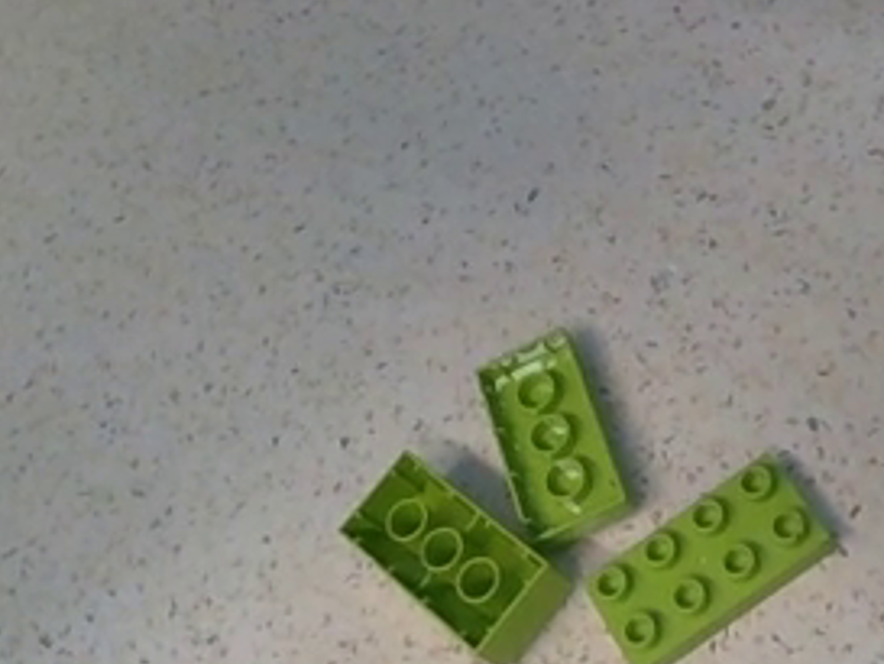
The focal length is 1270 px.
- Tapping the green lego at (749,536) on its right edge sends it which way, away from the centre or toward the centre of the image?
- Toward the centre
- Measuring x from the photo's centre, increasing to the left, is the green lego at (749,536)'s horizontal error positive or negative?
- Negative
